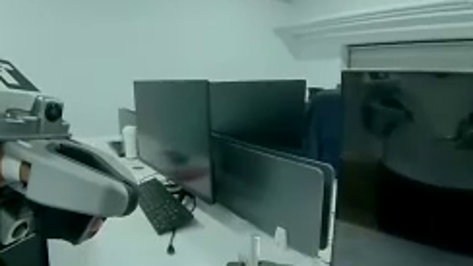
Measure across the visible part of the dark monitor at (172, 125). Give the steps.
Actual size ≈ 35.7 cm
Edge pixels: (170, 82), (176, 183)
Size in pixels = √((176 − 170)² + (183 − 82)²) = 101 px
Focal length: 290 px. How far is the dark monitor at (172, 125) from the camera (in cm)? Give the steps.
Depth = focal length × actual size ÷ size in pixels = 290 × 35.7 ÷ 101 = 102.5 cm
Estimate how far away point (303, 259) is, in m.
0.73
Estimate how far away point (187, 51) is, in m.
3.48
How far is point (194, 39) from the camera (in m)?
3.55
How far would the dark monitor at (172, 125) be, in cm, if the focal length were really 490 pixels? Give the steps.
Depth = focal length × actual size ÷ size in pixels = 490 × 35.7 ÷ 101 = 173.2 cm
